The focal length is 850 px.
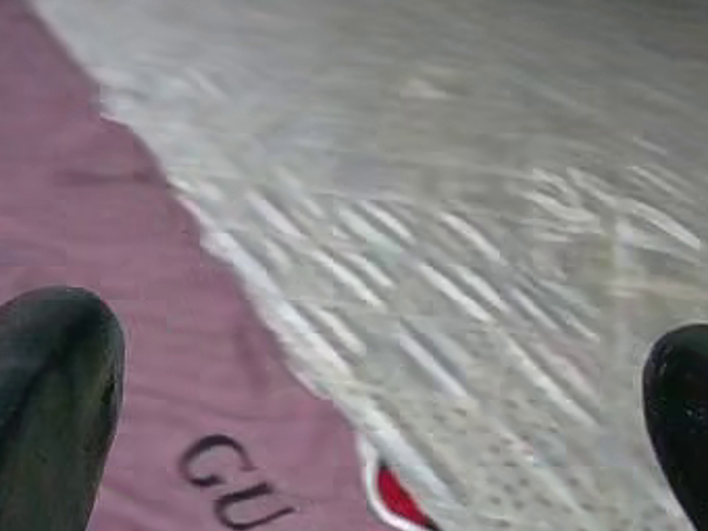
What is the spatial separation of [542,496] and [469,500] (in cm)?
4.9

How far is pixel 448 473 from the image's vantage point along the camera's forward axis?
1.818 feet

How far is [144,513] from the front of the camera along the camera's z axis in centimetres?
47.4

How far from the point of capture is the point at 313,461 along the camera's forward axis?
511 mm

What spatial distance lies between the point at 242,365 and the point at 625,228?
0.436m

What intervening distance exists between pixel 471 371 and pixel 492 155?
0.365 m

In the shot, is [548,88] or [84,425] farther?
[548,88]

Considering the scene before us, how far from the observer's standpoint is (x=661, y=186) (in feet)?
2.976

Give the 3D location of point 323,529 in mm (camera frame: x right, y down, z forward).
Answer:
(-17, 149, 473)

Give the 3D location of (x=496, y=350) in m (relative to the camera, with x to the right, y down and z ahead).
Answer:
(0.110, 0.066, 0.661)

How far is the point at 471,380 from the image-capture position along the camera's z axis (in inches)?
24.85

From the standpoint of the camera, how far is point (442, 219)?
2.677ft

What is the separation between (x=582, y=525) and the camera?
20.79 inches

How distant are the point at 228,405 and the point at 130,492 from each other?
8.8 cm

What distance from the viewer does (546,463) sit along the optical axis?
568 millimetres

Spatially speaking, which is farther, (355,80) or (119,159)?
(355,80)

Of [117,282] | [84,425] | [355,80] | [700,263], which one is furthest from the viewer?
[355,80]

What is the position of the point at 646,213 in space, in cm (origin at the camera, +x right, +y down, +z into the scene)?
(29.2, -5.2, 85.8)

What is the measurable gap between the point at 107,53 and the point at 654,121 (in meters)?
0.687

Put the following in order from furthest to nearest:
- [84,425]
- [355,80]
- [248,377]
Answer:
[355,80] → [248,377] → [84,425]

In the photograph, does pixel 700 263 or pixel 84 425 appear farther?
pixel 700 263

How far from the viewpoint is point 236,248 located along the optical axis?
29.43 inches

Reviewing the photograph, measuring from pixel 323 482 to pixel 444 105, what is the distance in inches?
25.02
